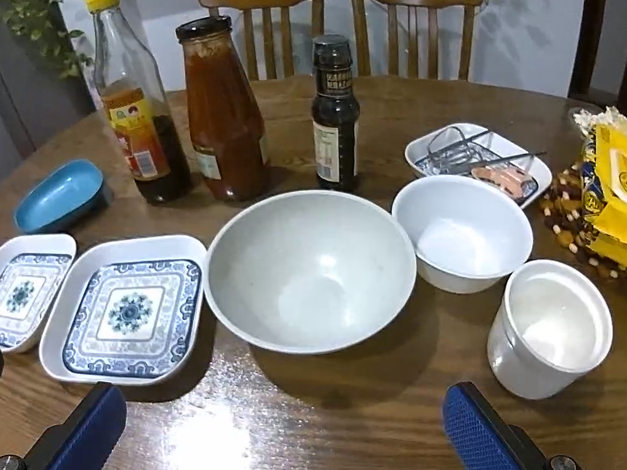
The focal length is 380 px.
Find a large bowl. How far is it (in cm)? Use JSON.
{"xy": [311, 270], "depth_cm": 30.8}
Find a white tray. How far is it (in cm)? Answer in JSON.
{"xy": [477, 159], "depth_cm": 36.8}
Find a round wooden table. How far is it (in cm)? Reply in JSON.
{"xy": [351, 469], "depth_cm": 21.2}
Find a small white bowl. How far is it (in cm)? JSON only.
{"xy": [463, 232], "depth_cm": 31.7}
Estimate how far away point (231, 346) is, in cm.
28.2
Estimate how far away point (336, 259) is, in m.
0.304
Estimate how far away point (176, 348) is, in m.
0.283
